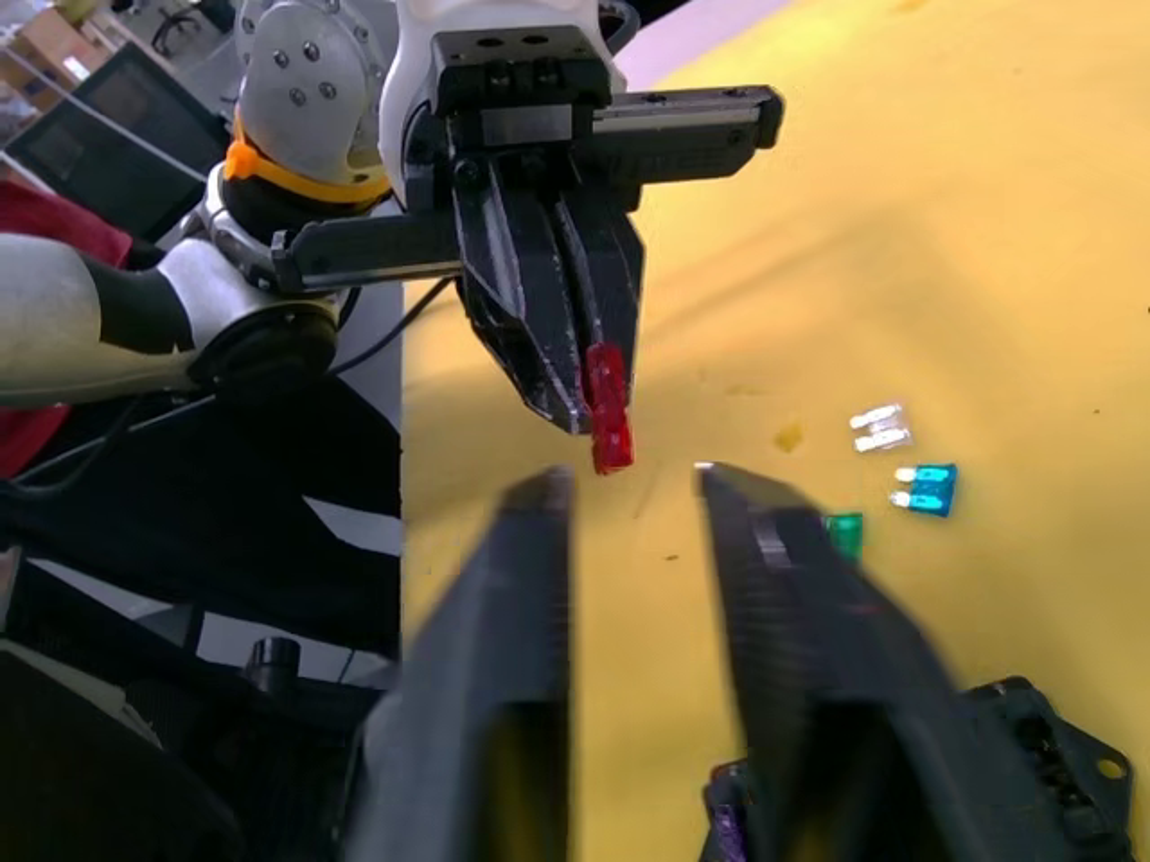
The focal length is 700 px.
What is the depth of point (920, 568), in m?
0.223
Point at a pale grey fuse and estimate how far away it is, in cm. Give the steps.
Location: (881, 430)
Opposite edges: (854, 435), (908, 422)
Size in pixels = √((908 − 854)² + (435 − 422)²) = 56 px
Physical size ≈ 1.9 cm
Distance from the camera = focal length × physical size ÷ size in pixels = 700 × 1.9 ÷ 56 = 23.8 cm
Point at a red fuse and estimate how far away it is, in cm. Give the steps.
Location: (610, 406)
Opposite edges: (601, 344), (614, 470)
Size in pixels = √((614 − 601)² + (470 − 344)²) = 127 px
Physical size ≈ 2.2 cm
Distance from the camera = focal length × physical size ÷ size in pixels = 700 × 2.2 ÷ 127 = 12.1 cm
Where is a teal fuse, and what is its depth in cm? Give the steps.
Location: (929, 491)
Opposite edges: (895, 490), (955, 490)
Size in pixels = 955 − 895 = 60 px
Physical size ≈ 2.0 cm
Distance from the camera = focal length × physical size ÷ size in pixels = 700 × 2.0 ÷ 60 = 23.3 cm
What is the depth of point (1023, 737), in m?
0.164
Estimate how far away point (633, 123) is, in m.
0.166
